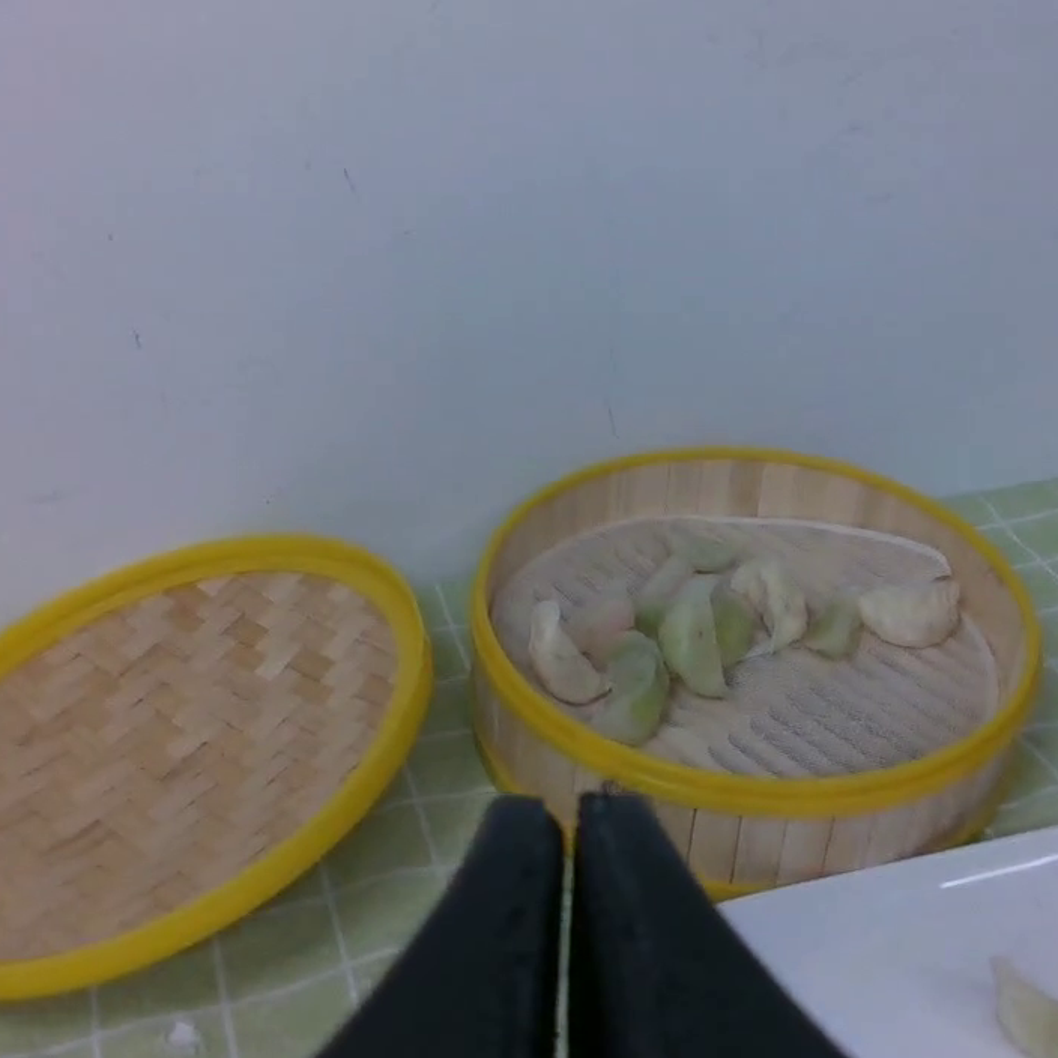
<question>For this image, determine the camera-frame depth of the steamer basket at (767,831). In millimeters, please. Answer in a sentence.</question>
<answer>The camera is 540 mm from the steamer basket at (767,831).</answer>
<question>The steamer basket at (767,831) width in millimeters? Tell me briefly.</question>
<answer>roughly 244 mm</answer>
